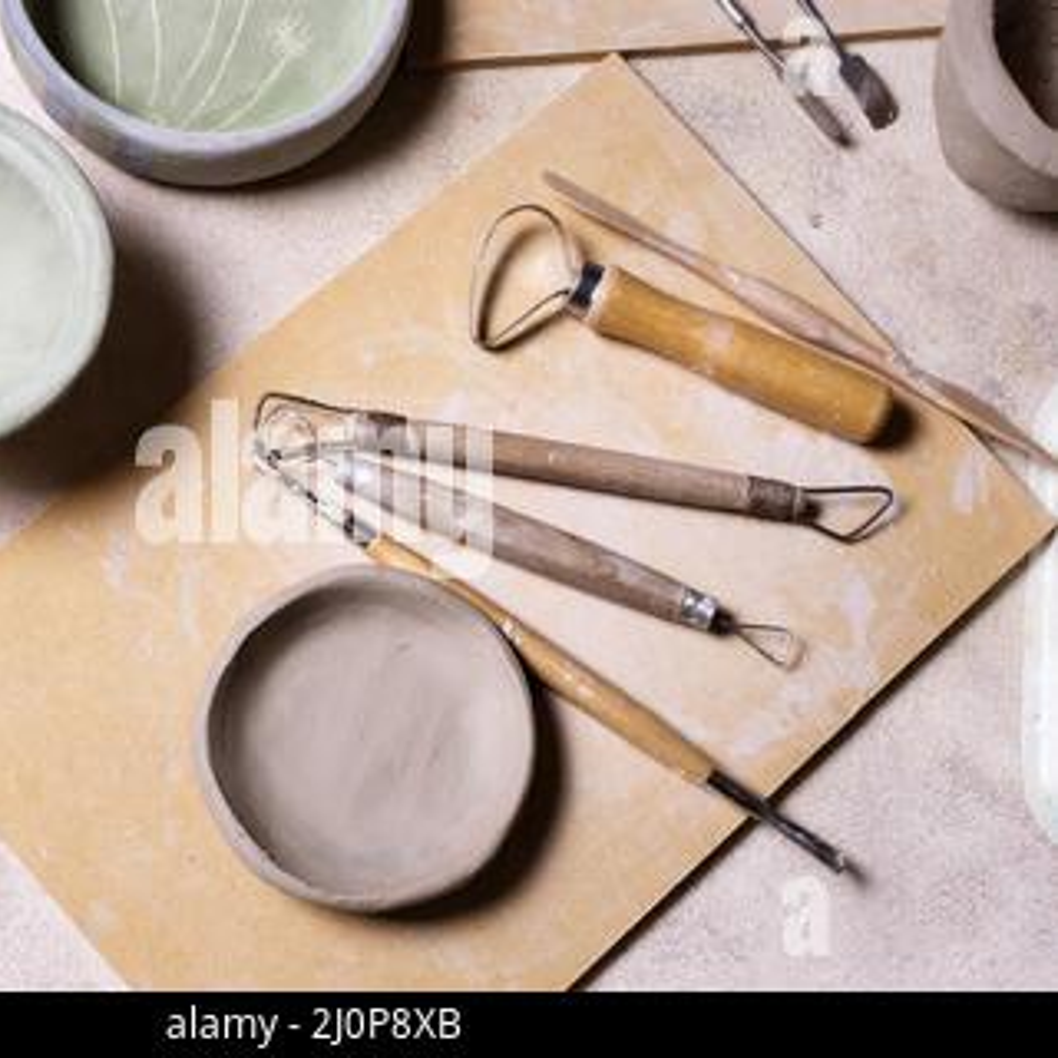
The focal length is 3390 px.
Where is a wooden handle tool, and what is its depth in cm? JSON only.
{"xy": [570, 676], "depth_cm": 103.0}
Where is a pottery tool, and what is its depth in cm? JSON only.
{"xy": [573, 467], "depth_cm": 104.1}
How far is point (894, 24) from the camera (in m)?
1.078
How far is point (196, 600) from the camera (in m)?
1.043
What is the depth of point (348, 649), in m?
1.033
